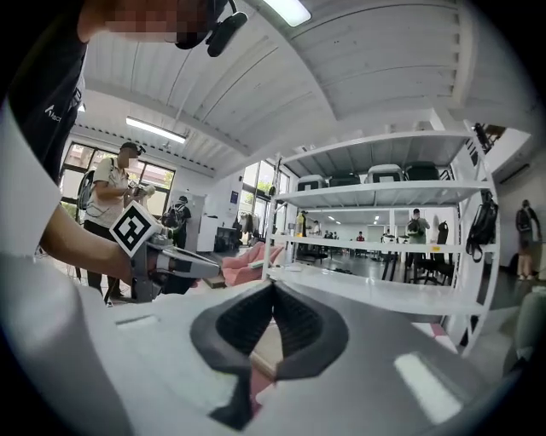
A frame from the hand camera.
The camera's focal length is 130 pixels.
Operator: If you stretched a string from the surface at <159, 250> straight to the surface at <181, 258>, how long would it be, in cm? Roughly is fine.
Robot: roughly 4 centimeters
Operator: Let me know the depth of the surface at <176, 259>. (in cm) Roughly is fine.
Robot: roughly 16 centimeters
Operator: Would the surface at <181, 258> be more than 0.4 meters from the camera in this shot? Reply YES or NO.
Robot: NO
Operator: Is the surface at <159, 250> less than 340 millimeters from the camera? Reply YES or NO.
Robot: YES
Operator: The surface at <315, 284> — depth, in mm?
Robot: roughly 855 millimeters
